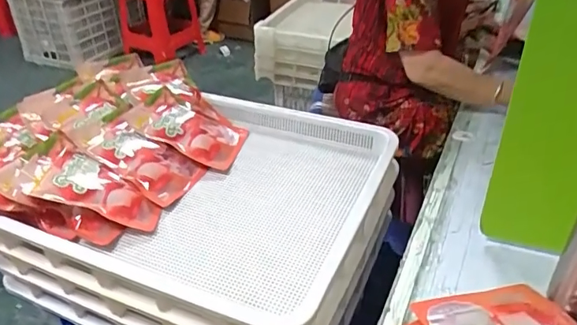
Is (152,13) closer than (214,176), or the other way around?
(214,176)

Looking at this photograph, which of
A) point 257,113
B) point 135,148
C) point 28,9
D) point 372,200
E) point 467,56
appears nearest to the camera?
point 372,200

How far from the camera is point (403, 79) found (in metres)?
1.070

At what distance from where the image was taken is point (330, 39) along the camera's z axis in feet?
4.459

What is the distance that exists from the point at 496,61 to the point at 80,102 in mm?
920

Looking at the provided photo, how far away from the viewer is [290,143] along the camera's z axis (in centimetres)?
96.3

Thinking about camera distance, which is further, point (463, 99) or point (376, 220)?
point (463, 99)

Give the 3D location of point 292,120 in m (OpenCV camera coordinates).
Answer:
(0.009, -0.086, 0.971)

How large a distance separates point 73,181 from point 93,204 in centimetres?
5.5

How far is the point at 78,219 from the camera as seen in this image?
0.749 m

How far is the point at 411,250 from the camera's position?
67.5 cm

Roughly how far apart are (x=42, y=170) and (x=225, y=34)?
2052 mm

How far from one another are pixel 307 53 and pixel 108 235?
889 mm

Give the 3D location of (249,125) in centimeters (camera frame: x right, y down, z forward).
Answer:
(-8.3, -8.0, 102.1)

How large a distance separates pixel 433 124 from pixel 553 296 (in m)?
0.576

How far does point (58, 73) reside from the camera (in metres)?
2.644

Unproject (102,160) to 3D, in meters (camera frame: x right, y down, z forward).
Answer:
(-0.316, -0.003, 0.814)

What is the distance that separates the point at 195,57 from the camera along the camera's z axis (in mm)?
2799

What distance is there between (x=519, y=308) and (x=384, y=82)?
68.3cm

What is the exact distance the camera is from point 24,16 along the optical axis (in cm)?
248.8

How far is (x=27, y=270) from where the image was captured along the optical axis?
0.791 m

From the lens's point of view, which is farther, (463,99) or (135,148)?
(463,99)

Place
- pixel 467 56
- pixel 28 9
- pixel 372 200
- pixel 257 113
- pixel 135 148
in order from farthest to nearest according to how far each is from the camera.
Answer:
pixel 28 9 > pixel 467 56 > pixel 257 113 > pixel 135 148 > pixel 372 200
